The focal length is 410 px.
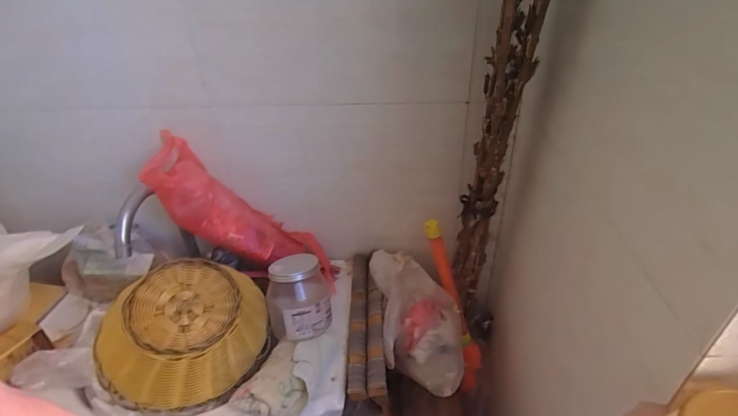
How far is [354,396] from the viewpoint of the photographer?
63.9 centimetres

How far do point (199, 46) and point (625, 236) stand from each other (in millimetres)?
827

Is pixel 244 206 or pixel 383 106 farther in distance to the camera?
pixel 244 206

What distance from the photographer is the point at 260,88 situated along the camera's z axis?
0.675 meters

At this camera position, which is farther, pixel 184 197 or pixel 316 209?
pixel 316 209

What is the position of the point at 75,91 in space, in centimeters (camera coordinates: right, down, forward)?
(-51.5, -20.4, 71.9)

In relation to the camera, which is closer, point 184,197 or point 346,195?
point 184,197

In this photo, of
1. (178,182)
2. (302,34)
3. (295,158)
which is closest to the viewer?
(302,34)

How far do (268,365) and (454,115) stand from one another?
1.693ft

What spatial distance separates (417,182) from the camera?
0.801 metres

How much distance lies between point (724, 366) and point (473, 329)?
24.70 inches

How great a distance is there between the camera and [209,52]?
654 millimetres

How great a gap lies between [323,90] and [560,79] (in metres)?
0.377

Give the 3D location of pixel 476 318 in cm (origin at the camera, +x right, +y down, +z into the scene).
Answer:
(24.1, 24.8, 91.5)

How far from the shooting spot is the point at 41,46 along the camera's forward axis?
2.227 ft

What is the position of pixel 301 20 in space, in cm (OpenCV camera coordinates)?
(-10.0, -27.8, 60.2)

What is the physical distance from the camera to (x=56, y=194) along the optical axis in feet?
2.749

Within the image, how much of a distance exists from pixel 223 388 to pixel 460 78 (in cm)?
62.8

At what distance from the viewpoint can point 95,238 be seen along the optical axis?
0.786 m

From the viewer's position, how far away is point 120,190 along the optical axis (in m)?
0.838

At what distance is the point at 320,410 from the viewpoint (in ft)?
2.081

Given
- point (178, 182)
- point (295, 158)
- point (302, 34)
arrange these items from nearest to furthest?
point (302, 34) → point (178, 182) → point (295, 158)

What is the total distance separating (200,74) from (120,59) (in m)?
0.145
